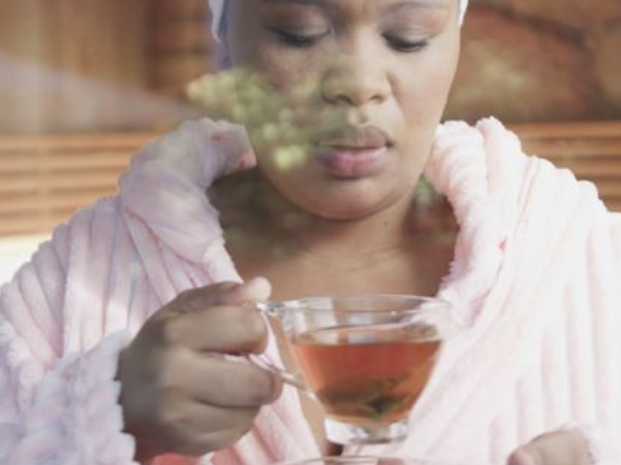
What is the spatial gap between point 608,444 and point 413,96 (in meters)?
0.19

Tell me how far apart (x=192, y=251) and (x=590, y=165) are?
0.32 meters

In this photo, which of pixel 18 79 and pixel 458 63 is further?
pixel 18 79

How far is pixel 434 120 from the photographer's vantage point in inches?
29.0

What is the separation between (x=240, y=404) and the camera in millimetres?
641

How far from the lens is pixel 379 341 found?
0.62 meters

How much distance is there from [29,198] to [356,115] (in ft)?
1.22

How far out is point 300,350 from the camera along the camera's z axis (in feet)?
2.07

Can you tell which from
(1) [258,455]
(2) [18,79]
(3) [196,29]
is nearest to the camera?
(1) [258,455]

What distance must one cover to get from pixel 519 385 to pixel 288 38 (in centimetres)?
21

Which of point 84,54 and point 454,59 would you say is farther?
point 84,54

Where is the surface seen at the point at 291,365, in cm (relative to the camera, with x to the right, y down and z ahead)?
(-1, 6, 66)

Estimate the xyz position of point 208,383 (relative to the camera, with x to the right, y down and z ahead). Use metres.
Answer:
(-0.04, 0.07, 0.64)

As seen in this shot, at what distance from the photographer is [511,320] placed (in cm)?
75

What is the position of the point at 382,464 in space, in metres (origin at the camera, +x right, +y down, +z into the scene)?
(0.03, 0.11, 0.66)

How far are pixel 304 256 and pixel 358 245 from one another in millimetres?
29

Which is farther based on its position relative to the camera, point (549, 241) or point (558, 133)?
point (558, 133)

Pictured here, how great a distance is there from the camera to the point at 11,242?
3.30ft

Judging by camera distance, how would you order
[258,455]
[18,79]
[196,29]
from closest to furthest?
[258,455]
[196,29]
[18,79]

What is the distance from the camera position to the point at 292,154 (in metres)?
0.73

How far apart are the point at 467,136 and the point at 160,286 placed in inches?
7.7

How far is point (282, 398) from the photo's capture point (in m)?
0.72

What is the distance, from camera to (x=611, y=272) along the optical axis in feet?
2.55
